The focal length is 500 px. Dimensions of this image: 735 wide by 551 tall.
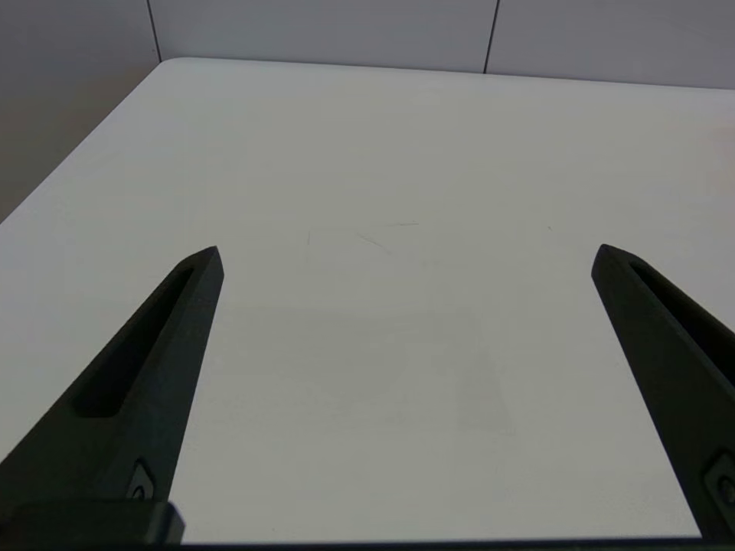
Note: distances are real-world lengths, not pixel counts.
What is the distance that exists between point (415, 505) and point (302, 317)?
0.120m

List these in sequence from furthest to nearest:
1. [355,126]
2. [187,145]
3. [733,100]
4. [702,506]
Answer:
[733,100] → [355,126] → [187,145] → [702,506]

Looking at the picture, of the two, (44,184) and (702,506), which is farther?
(44,184)

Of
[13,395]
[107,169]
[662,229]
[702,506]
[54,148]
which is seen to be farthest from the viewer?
[54,148]

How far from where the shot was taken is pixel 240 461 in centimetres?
21.3

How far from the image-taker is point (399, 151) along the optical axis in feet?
1.453

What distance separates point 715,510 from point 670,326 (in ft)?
0.100

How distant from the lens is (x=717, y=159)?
0.461m

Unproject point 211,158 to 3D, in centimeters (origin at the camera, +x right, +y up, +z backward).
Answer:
(-13.1, 9.8, -41.8)

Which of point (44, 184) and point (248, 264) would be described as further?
point (44, 184)

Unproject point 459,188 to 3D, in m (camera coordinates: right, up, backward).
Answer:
(0.074, 0.070, -0.397)

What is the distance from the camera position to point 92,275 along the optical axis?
300 millimetres

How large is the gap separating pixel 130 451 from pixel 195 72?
591 mm

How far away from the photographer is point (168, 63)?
1.953 feet

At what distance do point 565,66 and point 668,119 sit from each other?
0.474 ft

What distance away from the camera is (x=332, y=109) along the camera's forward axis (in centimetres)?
51.0

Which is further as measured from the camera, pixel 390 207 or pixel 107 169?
pixel 107 169

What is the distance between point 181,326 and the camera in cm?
9.3

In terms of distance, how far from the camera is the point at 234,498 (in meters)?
0.201

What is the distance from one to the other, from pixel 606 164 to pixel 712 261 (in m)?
0.142

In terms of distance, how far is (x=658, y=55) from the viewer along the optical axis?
596mm

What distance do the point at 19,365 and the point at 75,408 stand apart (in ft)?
0.711

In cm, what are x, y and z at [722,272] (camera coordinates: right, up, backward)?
(24.1, 0.2, -32.7)
